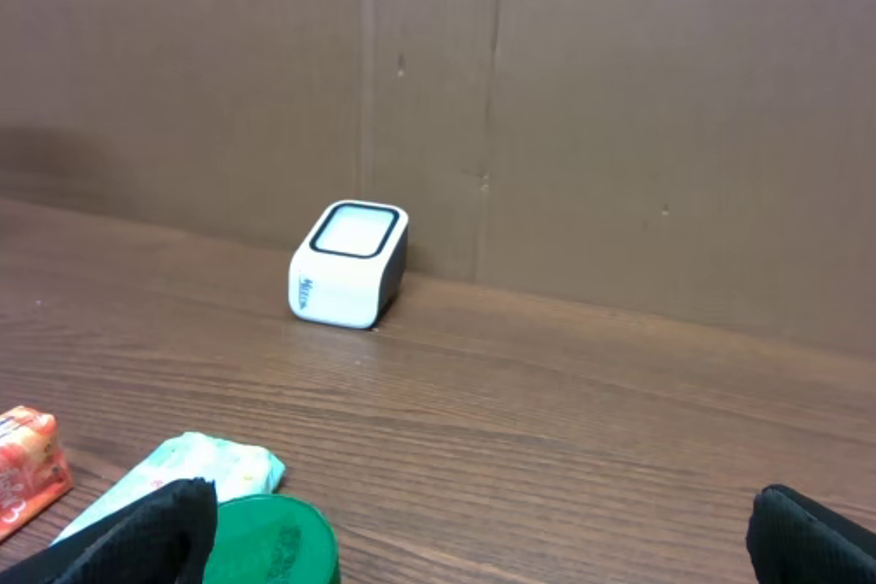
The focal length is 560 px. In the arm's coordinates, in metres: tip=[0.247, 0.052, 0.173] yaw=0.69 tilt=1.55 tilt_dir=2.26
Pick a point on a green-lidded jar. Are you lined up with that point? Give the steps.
Green-lidded jar: pixel (272, 569)
Where the gripper would land if lowered vertically: below the picture
Offset right in the picture ≈ -0.067 m
Offset up in the picture ≈ 0.065 m
Picture right, in the arm's axes = (cos(yaw), sin(yaw)) = (cos(0.69), sin(0.69)) = (0.771, 0.637)
Picture up, in the arm's axes = (-sin(yaw), cos(yaw)) = (-0.637, 0.771)
Move = offset right * picture right + offset up * picture up = -0.067 * (0.771, 0.637) + 0.065 * (-0.637, 0.771) = (-0.093, 0.007) m
Target = tip + move = (0.247, 0.052) + (-0.093, 0.007) = (0.154, 0.059) m
Distance to move = sqrt((-0.093)^2 + 0.007^2) = 0.093 m
Lined up (within 0.02 m)? 0.093 >= 0.02, so no
